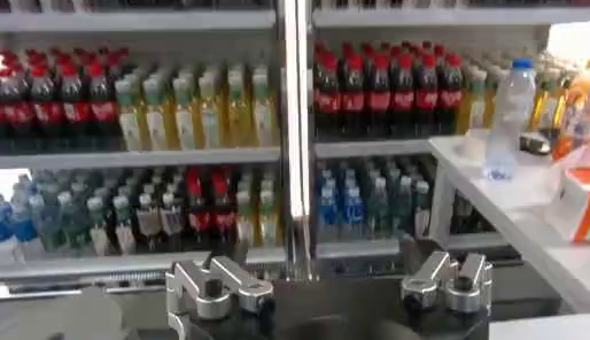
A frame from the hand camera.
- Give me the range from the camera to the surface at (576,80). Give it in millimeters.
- approx. 708 millimeters
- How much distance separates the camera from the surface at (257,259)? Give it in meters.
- approx. 1.154 meters
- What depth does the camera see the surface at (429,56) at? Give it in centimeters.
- approx. 110.1 centimeters
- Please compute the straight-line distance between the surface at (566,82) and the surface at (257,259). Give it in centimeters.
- approx. 105.5 centimeters
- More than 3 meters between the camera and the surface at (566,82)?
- no
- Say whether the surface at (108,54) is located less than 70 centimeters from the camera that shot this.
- no
